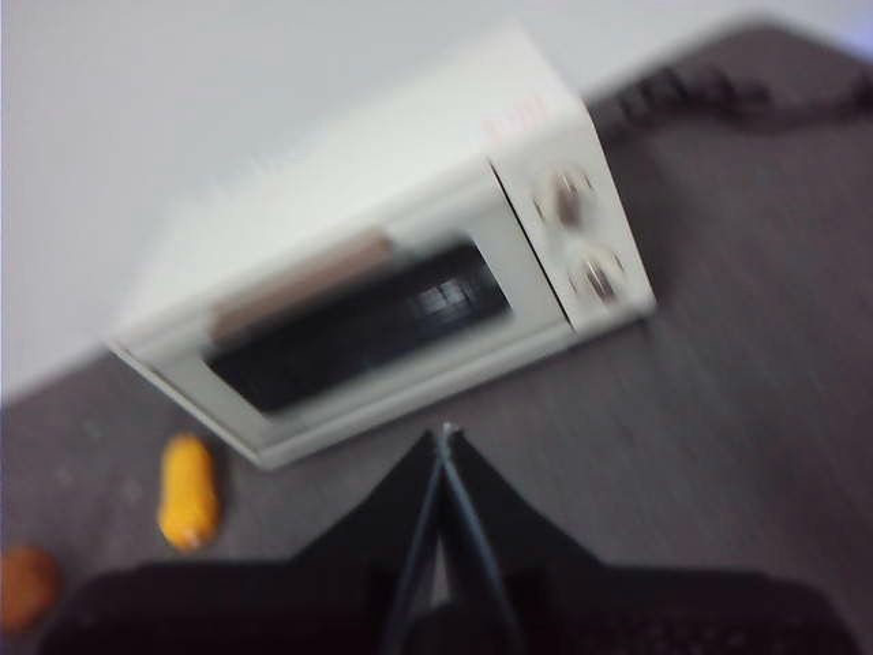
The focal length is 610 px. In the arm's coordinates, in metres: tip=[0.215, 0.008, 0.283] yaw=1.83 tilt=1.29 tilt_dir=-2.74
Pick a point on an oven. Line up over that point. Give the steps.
Oven: pixel (383, 287)
Spot straight below the gripper: below the image
Offset right in the image ≈ -0.102 m
Offset up in the image ≈ 0.261 m
Image right, in the arm's axes = (cos(yaw), sin(yaw)) = (cos(1.83), sin(1.83)) = (-0.256, 0.967)
Image up, in the arm's axes = (-sin(yaw), cos(yaw)) = (-0.967, -0.256)
Move = offset right * image right + offset up * image up = -0.102 * (-0.256, 0.967) + 0.261 * (-0.967, -0.256) = (-0.226, -0.165) m
New position = tip + move = (0.215, 0.008) + (-0.226, -0.165) = (-0.011, -0.157) m
Length of the move = sqrt((-0.226)^2 + (-0.165)^2) = 0.280 m
Lined up already (within 0.02 m)? 0.280 >= 0.02, so no
